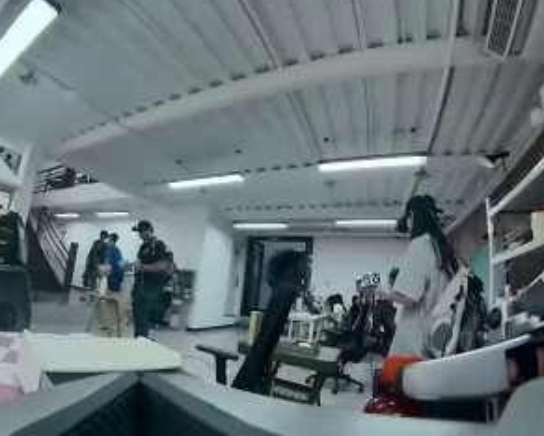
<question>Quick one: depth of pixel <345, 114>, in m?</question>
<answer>3.21 m.</answer>
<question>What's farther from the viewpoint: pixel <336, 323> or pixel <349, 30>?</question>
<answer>Pixel <336, 323>.</answer>
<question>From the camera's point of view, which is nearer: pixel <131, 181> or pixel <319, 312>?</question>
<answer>Pixel <131, 181>.</answer>
